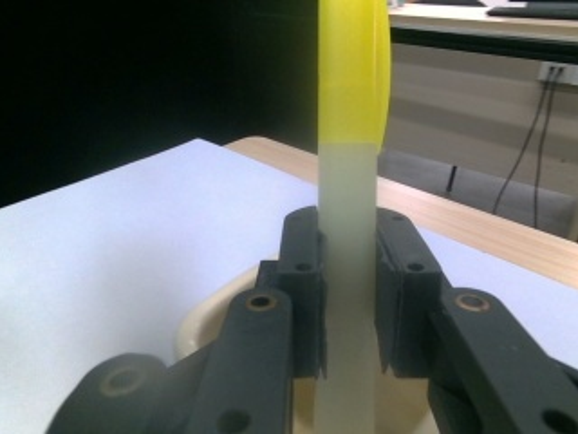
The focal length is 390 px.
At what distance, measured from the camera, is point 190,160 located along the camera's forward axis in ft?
1.62

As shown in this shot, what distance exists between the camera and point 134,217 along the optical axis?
0.38m

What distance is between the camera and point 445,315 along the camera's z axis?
0.07 meters

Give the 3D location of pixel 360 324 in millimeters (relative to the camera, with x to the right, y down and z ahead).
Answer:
(17, 25, 91)

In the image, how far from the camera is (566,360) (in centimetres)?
22.6

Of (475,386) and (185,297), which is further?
(185,297)

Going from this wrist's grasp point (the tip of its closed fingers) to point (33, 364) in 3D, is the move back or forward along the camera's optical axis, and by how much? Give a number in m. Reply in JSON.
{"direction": "forward", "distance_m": 0.132}

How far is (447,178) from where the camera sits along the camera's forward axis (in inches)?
73.14

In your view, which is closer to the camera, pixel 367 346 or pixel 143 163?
pixel 367 346

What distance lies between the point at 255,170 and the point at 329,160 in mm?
379

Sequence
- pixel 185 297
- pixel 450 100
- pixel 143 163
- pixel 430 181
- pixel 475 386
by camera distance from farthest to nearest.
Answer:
pixel 430 181 → pixel 450 100 → pixel 143 163 → pixel 185 297 → pixel 475 386

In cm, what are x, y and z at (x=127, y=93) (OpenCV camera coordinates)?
(-31.1, -23.9, 77.1)

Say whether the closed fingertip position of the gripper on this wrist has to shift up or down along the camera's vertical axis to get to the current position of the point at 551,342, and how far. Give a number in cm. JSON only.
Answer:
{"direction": "down", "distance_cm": 7.1}

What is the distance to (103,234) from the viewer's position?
1.188ft

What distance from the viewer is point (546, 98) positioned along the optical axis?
45.32 inches

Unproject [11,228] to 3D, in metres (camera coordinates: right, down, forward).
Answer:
(-0.257, 0.011, 0.375)

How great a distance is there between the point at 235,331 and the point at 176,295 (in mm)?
242

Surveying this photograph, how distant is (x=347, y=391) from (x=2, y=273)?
0.33m

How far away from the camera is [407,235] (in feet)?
0.29

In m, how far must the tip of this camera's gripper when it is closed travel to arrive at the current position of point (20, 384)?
0.23

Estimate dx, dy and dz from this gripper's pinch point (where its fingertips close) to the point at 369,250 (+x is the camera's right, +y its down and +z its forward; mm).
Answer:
(4, -1, -21)

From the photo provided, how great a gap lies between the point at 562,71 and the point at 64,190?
1.29m

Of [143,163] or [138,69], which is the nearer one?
[143,163]

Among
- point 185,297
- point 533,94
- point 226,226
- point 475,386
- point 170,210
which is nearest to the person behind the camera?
point 475,386

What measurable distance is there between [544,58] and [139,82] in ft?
2.80

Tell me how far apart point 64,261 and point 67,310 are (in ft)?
0.21

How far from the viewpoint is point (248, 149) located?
572 millimetres
